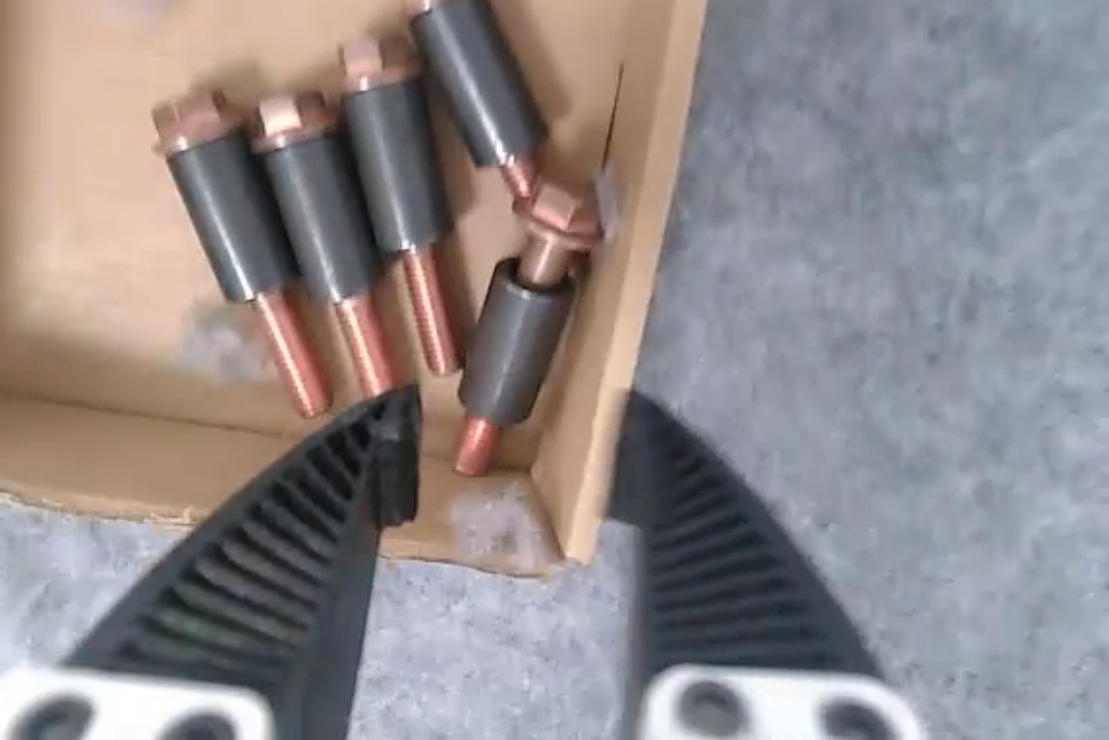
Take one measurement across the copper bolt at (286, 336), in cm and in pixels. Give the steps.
Physical size ~ 3.1 cm
Endpoints: (269, 294), (318, 414)
Size in the image = sqrt((318 - 269)**2 + (414 - 294)**2) = 130 px
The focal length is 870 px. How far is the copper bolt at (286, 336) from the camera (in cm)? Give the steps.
Distance = focal length * physical size / size in the image = 870 * 3.1 / 130 = 20.7 cm
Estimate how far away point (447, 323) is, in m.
0.201
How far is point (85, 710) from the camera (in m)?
0.072
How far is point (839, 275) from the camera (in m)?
0.206
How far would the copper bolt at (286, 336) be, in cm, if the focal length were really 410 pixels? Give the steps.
Distance = focal length * physical size / size in the image = 410 * 3.1 / 130 = 9.8 cm
